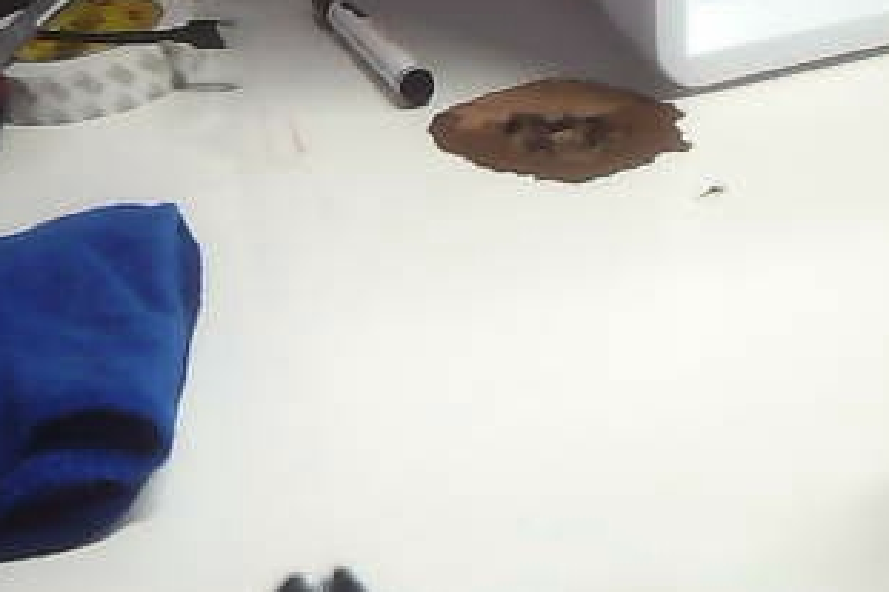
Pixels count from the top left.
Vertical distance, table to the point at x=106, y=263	2.8 cm.
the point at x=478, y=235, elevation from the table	0.0 cm.
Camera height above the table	23.8 cm.
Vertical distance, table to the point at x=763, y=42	1.7 cm.
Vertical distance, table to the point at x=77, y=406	4.2 cm.
